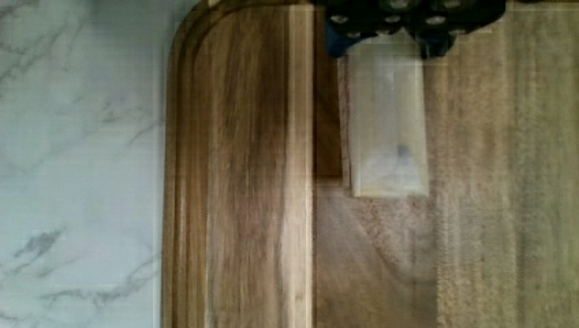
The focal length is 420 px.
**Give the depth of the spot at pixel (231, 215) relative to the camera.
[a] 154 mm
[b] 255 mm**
b

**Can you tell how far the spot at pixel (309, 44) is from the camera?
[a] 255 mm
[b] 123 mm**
a

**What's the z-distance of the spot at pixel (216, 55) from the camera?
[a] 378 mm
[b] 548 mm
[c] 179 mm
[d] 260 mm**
d

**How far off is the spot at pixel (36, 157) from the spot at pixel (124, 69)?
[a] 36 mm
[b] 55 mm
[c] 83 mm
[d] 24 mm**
c

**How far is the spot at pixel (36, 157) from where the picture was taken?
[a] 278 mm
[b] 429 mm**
a

